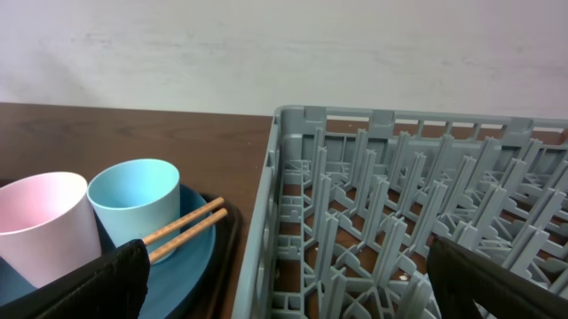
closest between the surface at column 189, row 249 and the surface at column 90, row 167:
surface at column 189, row 249
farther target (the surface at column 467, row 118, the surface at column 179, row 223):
surface at column 467, row 118
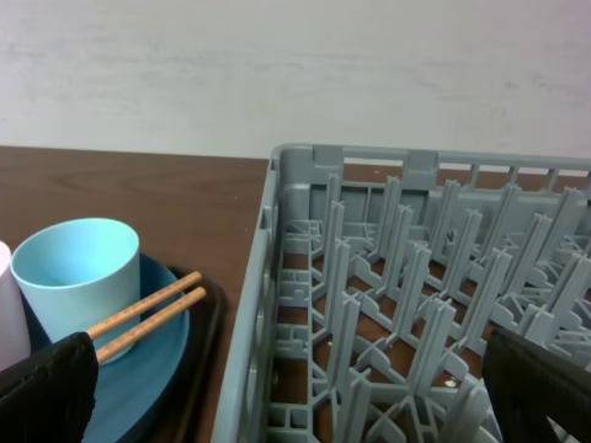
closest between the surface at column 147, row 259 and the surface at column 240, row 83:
surface at column 147, row 259
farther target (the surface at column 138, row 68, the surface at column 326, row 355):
surface at column 138, row 68
